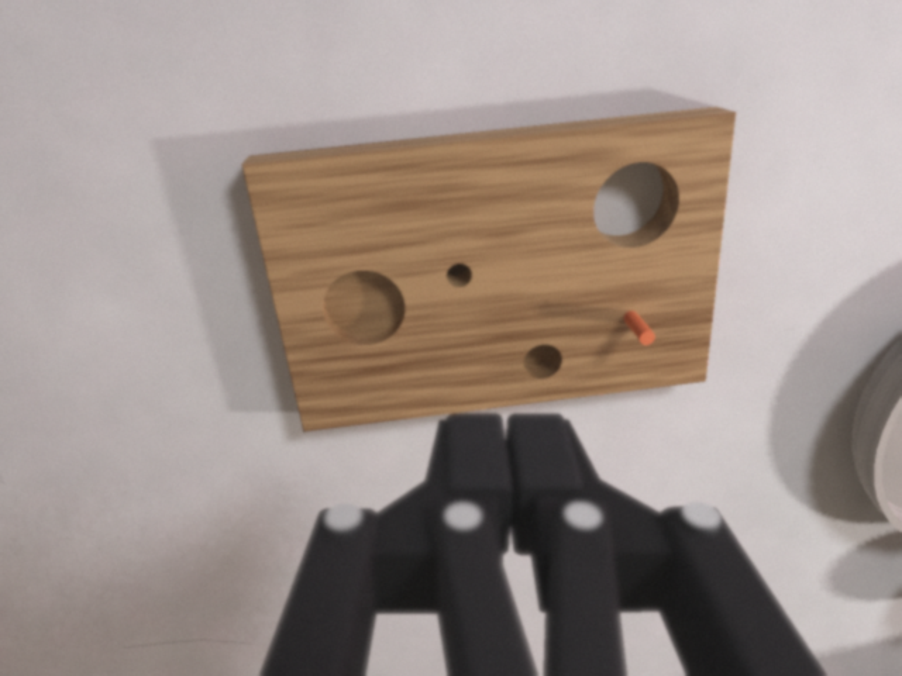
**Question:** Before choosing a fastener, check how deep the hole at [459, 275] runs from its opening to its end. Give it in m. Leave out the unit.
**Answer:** 0.01

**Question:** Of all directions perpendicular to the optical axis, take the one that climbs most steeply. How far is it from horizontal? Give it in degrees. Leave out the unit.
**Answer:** 27

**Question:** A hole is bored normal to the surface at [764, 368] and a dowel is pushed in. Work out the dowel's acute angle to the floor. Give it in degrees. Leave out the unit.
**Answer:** 90

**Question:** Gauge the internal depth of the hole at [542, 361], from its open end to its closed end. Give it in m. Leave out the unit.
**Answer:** 0.01

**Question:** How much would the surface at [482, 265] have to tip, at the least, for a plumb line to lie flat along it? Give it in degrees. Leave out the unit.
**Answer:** 90

